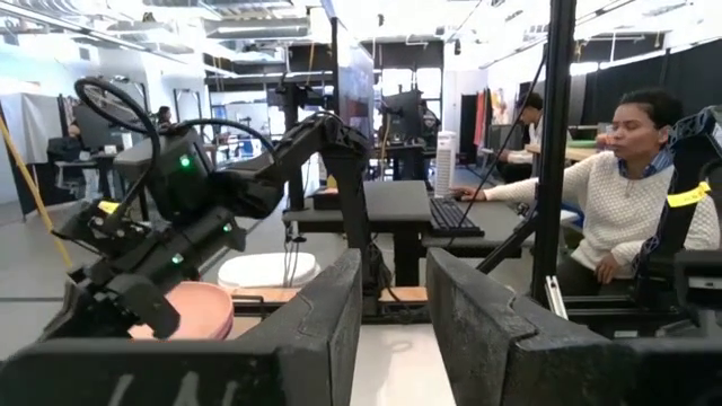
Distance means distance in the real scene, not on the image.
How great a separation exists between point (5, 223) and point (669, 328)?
6.02 metres

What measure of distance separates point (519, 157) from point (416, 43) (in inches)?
111.80

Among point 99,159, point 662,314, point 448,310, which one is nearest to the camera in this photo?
point 448,310

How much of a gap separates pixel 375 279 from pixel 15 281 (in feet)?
11.14

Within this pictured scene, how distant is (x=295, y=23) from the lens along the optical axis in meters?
5.01

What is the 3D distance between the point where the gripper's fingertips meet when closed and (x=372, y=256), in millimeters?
646

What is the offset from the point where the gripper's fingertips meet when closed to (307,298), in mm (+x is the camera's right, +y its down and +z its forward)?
(-22, -1, -36)

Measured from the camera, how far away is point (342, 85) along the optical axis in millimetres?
974

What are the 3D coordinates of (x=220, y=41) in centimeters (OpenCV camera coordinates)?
(-205.2, -237.2, 519.0)

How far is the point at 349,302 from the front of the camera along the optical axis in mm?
77

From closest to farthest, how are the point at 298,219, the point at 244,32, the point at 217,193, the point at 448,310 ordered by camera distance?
the point at 448,310
the point at 217,193
the point at 298,219
the point at 244,32

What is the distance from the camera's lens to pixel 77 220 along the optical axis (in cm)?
29.7

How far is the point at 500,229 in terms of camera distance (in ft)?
3.82

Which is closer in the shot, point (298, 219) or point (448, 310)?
point (448, 310)

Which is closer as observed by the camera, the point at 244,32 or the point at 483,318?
the point at 483,318

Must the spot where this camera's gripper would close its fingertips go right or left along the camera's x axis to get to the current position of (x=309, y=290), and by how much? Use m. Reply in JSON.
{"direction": "left", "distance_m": 0.022}

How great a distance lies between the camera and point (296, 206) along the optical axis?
3.878 feet

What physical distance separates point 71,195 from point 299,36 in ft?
12.44

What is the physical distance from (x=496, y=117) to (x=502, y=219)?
4639mm

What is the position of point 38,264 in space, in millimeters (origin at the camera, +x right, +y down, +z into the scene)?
(-2793, 496, 3102)

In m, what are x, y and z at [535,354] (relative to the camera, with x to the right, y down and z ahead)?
(0.025, 0.021, 0.052)

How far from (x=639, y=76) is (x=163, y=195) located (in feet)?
12.91

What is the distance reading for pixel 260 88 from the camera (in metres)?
5.40

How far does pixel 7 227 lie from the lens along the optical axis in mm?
4214

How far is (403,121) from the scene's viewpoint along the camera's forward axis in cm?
370.2

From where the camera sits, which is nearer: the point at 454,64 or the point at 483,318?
the point at 483,318

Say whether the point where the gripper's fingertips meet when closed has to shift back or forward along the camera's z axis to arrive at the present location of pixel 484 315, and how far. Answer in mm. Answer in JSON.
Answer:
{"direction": "back", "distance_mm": 42}
